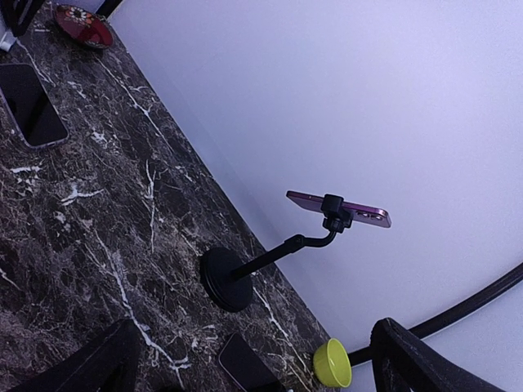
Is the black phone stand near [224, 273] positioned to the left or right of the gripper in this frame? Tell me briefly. Going by the photo, left.
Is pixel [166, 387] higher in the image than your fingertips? No.
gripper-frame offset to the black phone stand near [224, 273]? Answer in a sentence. The gripper should go 47 mm to the left, 205 mm down and 270 mm forward.
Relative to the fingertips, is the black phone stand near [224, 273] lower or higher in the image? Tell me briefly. The black phone stand near [224, 273] is higher in the image.
